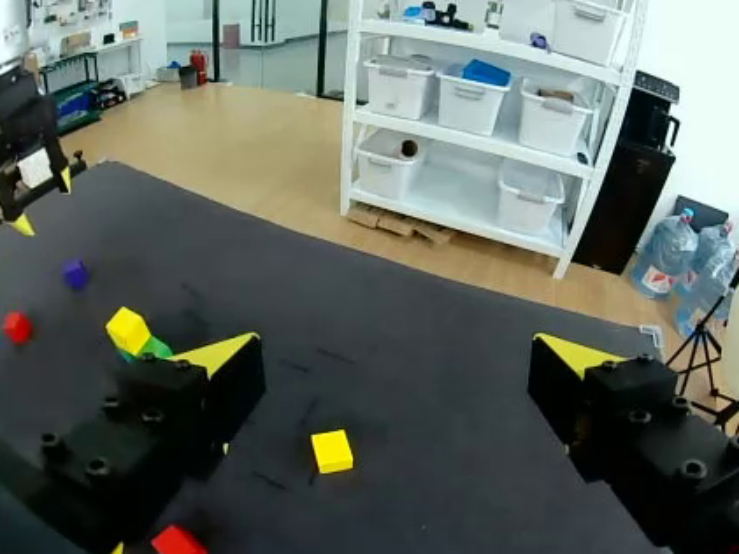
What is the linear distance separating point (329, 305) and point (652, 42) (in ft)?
6.472

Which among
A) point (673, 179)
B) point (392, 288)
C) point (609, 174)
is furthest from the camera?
point (673, 179)

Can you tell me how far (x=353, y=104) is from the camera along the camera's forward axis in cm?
150.3

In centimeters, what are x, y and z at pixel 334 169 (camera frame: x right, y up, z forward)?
(-23.1, 68.2, 229.2)

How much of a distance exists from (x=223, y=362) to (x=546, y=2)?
191.8 cm

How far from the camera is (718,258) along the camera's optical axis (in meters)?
1.129

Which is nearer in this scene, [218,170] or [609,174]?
[609,174]

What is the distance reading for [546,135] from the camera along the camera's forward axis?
1.280m

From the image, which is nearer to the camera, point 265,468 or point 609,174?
point 265,468

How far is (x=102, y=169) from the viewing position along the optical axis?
0.686 m

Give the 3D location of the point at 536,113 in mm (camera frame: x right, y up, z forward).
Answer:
(645, 623, 1229)

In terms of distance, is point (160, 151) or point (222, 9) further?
point (222, 9)

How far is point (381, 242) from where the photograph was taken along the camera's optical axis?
69.71 inches

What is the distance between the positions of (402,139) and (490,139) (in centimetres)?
45.8

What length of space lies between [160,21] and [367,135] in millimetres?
3823

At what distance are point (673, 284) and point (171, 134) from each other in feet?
11.906

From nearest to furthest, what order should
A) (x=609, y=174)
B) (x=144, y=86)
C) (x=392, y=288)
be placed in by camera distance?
(x=392, y=288) → (x=609, y=174) → (x=144, y=86)

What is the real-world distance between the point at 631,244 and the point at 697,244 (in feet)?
1.301

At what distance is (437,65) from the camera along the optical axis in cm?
142.4

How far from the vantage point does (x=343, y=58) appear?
3.114 m

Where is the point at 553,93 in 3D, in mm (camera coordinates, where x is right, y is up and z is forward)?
(772, 752, 1276)

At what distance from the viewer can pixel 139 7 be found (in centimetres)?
286.0

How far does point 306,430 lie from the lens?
342 millimetres
